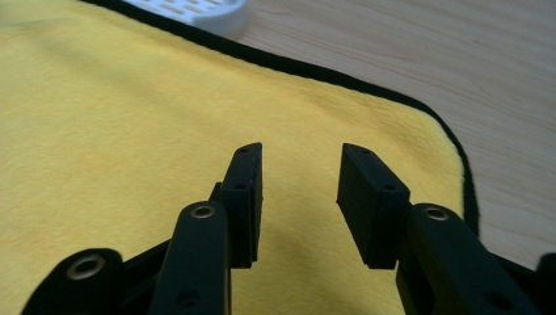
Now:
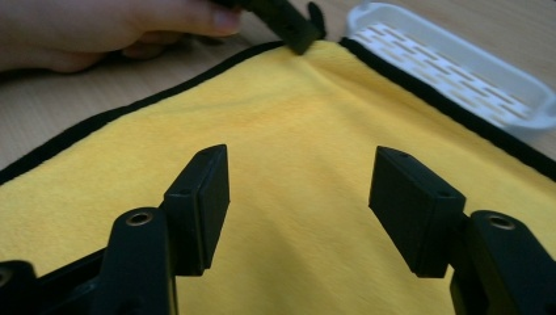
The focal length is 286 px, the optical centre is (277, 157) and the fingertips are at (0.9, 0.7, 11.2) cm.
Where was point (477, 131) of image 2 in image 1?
[170, 31]
